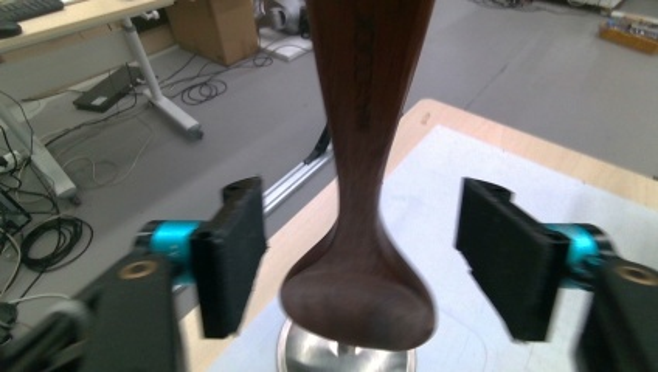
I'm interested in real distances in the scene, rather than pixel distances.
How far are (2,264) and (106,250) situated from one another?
337 mm

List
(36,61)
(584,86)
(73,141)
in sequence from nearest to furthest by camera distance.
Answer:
1. (36,61)
2. (73,141)
3. (584,86)

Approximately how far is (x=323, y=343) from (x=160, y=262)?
0.334 meters

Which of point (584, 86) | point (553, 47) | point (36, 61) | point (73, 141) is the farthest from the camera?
point (553, 47)

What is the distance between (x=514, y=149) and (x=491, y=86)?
150.4cm

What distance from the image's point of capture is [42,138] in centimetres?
164.2

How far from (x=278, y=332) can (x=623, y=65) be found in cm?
260.6

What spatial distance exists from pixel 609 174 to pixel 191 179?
1.370 meters

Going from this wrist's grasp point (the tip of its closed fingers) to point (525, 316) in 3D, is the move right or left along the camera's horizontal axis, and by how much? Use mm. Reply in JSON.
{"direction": "right", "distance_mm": 35}

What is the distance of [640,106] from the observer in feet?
5.667

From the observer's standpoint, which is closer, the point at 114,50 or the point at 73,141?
the point at 114,50

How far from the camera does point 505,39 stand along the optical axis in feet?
7.539

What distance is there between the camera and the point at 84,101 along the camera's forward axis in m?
1.801

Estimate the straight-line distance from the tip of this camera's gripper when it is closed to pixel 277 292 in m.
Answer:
0.332

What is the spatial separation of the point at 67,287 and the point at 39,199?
0.500m

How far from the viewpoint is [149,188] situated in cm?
140.6

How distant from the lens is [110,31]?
1.489 meters

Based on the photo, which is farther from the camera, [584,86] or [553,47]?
[553,47]

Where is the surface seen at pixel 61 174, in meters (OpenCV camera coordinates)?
(-1.096, -0.048, 1.366)

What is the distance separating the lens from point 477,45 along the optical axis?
7.329 ft

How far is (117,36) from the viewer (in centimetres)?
149.5

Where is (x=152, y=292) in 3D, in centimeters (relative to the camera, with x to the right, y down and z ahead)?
(-3.2, 1.9, 6.0)

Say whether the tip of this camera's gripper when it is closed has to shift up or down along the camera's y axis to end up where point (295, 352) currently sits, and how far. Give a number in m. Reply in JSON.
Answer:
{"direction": "down", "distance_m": 0.171}

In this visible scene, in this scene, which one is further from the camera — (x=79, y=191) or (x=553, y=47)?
(x=553, y=47)

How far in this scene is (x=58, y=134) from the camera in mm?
1665

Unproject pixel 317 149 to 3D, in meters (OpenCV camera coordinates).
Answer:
(-0.052, -0.161, 1.485)

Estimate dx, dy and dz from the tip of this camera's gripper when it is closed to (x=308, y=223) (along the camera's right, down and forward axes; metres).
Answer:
(-0.040, 0.048, 0.379)
